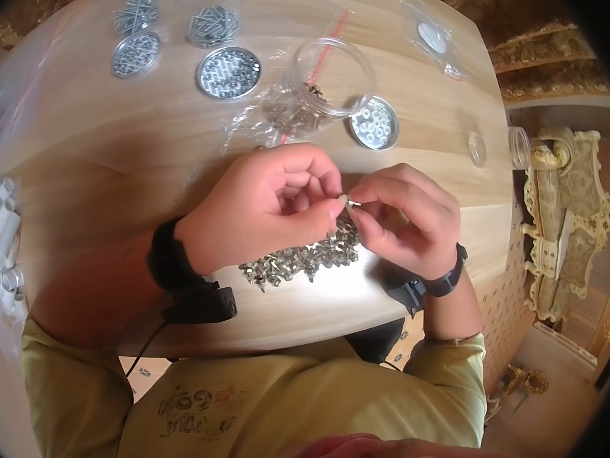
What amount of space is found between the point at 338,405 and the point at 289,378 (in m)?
0.066

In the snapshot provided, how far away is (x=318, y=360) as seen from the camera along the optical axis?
284 millimetres

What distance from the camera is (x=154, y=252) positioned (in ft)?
0.515

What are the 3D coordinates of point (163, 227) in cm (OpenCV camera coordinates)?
(-11.6, -0.2, 16.8)

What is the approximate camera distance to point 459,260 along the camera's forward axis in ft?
0.737

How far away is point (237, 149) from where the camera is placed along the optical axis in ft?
0.706

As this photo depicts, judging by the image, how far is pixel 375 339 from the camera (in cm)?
40.2

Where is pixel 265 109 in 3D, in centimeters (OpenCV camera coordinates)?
(-3.7, -12.0, 21.3)

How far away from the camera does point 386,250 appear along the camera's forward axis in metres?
0.188

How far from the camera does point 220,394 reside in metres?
0.174

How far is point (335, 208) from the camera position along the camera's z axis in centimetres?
17.3

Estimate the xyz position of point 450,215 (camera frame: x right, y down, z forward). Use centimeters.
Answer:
(11.4, -1.1, 15.7)

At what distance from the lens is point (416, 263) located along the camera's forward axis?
18.8 centimetres

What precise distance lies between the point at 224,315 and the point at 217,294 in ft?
0.064
